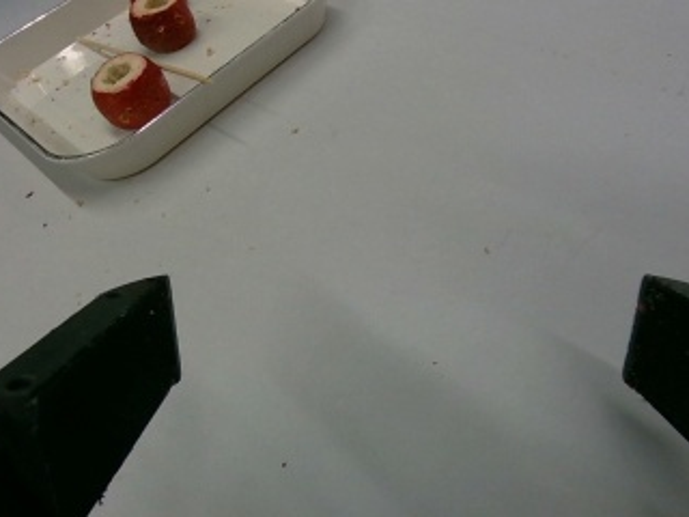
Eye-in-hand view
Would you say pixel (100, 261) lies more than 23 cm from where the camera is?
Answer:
no
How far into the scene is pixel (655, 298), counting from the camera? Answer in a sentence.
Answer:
The distance between the lens and pixel (655, 298) is 7.8 cm.
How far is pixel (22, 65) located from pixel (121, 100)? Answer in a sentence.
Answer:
distance from pixel (22, 65) to pixel (121, 100) is roughly 11.7 cm
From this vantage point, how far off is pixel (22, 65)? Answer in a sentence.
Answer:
From where the picture was taken, pixel (22, 65) is about 25.7 cm away.
